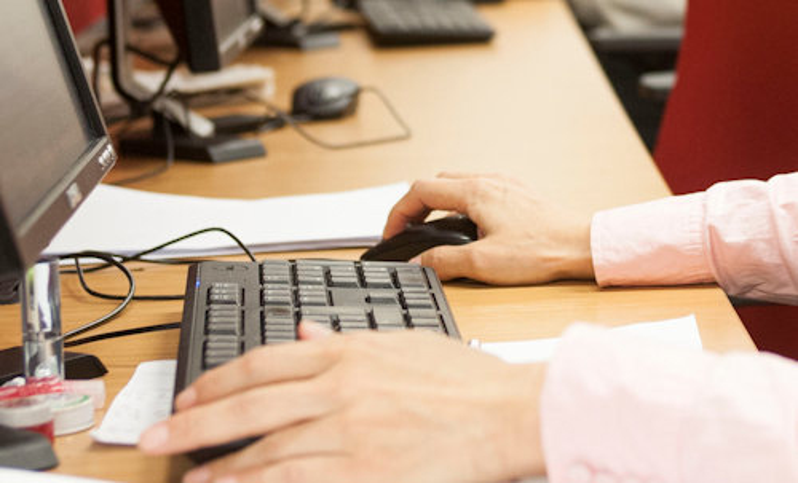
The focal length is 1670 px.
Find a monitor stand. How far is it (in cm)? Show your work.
Position in the image: (189, 144)
Edges: (122, 139), (265, 150)
Apparent span = √((265 − 122)² + (150 − 139)²) = 143 px
Real span ≈ 12.6 cm
Distance from the camera = focal length × real span ÷ apparent span = 1670 × 12.6 ÷ 143 = 147.1 cm
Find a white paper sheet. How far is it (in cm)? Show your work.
Position in the image: (235, 215)
Edges: (53, 241), (385, 215)
Apparent span = √((385 − 53)² + (241 − 215)²) = 333 px
Real span ≈ 25.4 cm
Distance from the camera = focal length × real span ÷ apparent span = 1670 × 25.4 ÷ 333 = 127.4 cm
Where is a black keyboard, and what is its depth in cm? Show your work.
Position in the image: (294, 298)
Edges: (182, 327), (438, 286)
Apparent span = √((438 − 182)² + (327 − 286)²) = 259 px
Real span ≈ 16.3 cm
Distance from the camera = focal length × real span ÷ apparent span = 1670 × 16.3 ÷ 259 = 105.1 cm
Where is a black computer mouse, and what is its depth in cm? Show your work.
Position in the image: (423, 239)
Edges: (361, 257), (476, 225)
Apparent span = √((476 − 361)² + (257 − 225)²) = 119 px
Real span ≈ 8.5 cm
Distance from the camera = focal length × real span ÷ apparent span = 1670 × 8.5 ÷ 119 = 119.3 cm
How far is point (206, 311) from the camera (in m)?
1.02
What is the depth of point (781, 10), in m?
1.42
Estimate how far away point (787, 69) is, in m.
1.41
